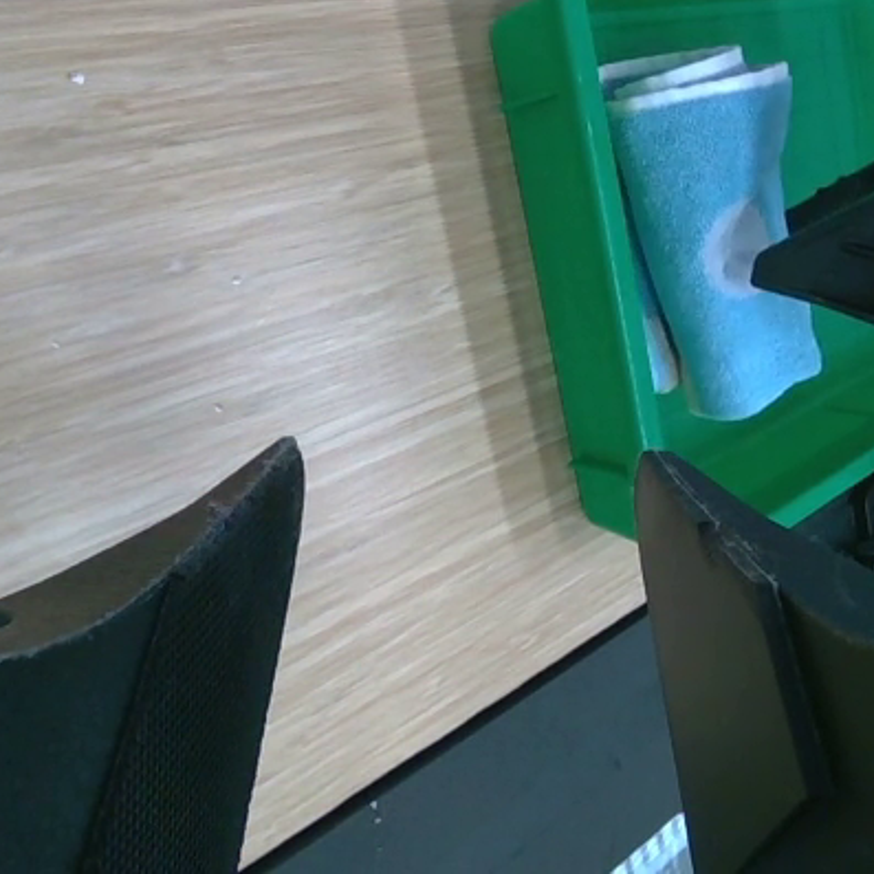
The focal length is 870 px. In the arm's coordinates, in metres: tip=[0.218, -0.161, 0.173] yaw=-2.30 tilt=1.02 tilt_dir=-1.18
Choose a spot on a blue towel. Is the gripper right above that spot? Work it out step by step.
Blue towel: pixel (696, 146)
Spot straight below the gripper: (192, 406)
Error right in the picture ≈ 0.169 m
Error up in the picture ≈ 0.096 m
Picture right, in the arm's axes = (cos(yaw), sin(yaw)) = (cos(-2.30), sin(-2.30)) = (-0.666, -0.746)
Picture up, in the arm's axes = (-sin(yaw), cos(yaw)) = (0.746, -0.666)
Move = error right × picture right + error up × picture up = 0.169 × (-0.666, -0.746) + 0.096 × (0.746, -0.666) = (-0.041, -0.190) m
Target = tip + move = (0.218, -0.161) + (-0.041, -0.190) = (0.177, -0.351) m
Distance to move = √((-0.041)² + (-0.190)²) = 0.194 m
Lined up (within 0.02 m)? 0.194 ≥ 0.02, so no
